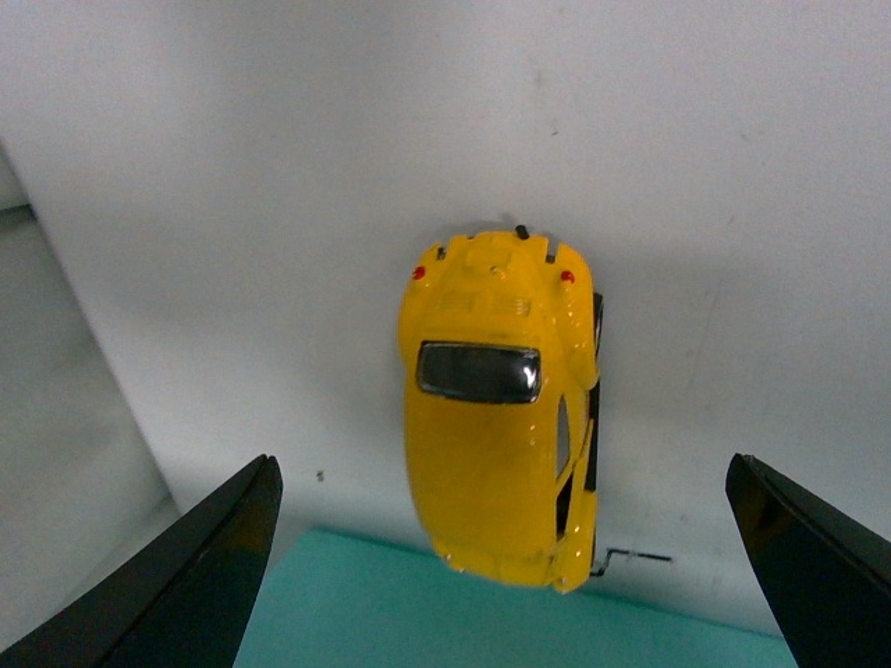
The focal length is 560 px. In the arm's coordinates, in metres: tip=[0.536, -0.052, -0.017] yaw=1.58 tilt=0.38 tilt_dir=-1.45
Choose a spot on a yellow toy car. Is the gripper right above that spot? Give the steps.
Yellow toy car: at (499, 316)
Where the gripper would land: (506, 431)
Error right in the image ≈ -0.006 m
Error up in the image ≈ 0.020 m
Image right, in the arm's axes = (cos(yaw), sin(yaw)) = (cos(1.58), sin(1.58)) = (-0.009, 1.000)
Image up, in the arm's axes = (-sin(yaw), cos(yaw)) = (-1.000, -0.009)
Move = error right × image right + error up × image up = -0.006 × (-0.009, 1.000) + 0.020 × (-1.000, -0.009) = (-0.020, -0.006) m
Target = tip + move = (0.536, -0.052) + (-0.020, -0.006) = (0.516, -0.058) m
Distance to move = √((-0.020)² + (-0.006)²) = 0.021 m
Lined up (within 0.02 m)? 0.021 ≥ 0.02, so no
